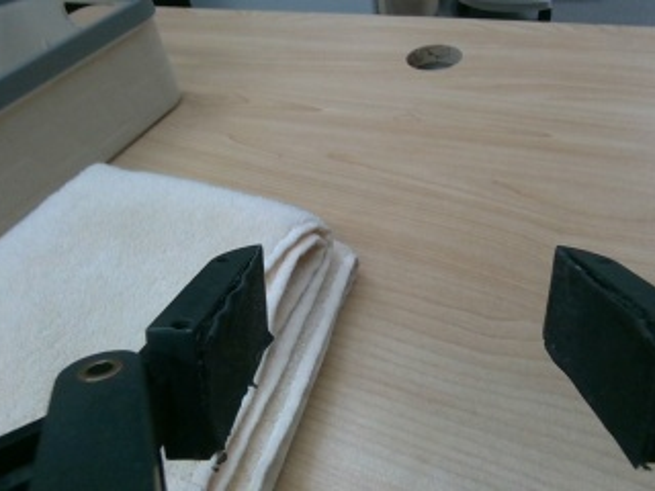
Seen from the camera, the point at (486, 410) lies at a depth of 17.6 cm.
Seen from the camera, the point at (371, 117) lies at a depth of 33.8 cm.
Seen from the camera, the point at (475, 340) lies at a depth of 19.7 cm.
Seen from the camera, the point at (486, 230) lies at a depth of 24.0 cm.
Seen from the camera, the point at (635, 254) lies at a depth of 21.0 cm.
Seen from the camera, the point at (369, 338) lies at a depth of 21.0 cm.
